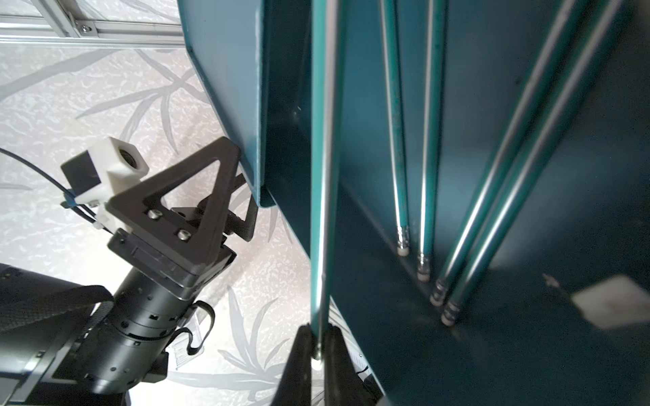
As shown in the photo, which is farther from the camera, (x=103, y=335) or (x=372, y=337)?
(x=103, y=335)

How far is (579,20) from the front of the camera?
6.1 centimetres

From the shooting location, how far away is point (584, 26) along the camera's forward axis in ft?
0.201

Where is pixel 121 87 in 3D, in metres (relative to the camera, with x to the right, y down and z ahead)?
(-0.441, -0.245, 0.512)

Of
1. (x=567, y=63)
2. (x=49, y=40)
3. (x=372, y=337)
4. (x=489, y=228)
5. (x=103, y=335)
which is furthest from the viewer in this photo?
(x=49, y=40)

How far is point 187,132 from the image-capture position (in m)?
0.572

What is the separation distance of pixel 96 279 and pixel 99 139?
284mm

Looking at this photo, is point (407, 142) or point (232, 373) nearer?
point (407, 142)

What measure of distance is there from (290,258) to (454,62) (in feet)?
2.148

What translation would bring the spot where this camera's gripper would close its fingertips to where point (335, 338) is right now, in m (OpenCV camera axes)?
(0.006, -0.005, -0.012)

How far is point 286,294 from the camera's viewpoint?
69.4 centimetres

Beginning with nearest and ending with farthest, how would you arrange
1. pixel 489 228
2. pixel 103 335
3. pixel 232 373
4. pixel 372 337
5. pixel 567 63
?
pixel 567 63
pixel 489 228
pixel 372 337
pixel 103 335
pixel 232 373

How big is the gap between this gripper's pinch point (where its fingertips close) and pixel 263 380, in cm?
72.8

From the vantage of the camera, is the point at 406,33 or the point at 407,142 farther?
the point at 407,142

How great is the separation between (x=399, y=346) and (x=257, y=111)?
5.24 inches

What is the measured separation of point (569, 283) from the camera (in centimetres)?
8.8

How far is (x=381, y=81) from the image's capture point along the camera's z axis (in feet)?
0.403

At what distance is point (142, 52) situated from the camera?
528 millimetres

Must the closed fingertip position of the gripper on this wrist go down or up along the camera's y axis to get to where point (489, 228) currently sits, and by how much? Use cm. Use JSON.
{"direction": "up", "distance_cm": 4.1}

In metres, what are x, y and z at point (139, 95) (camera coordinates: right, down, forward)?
(-0.411, -0.235, 0.528)

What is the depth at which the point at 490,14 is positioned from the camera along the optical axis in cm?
7.6

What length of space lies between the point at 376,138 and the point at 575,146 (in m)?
0.084

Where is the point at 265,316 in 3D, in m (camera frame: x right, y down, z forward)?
(-0.153, 0.304, 0.664)

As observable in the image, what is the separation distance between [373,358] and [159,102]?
2.174 feet

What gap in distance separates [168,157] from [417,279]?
0.610 metres

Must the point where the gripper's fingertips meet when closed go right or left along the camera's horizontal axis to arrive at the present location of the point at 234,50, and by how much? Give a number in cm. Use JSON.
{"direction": "left", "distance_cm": 4.0}

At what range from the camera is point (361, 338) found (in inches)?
4.84
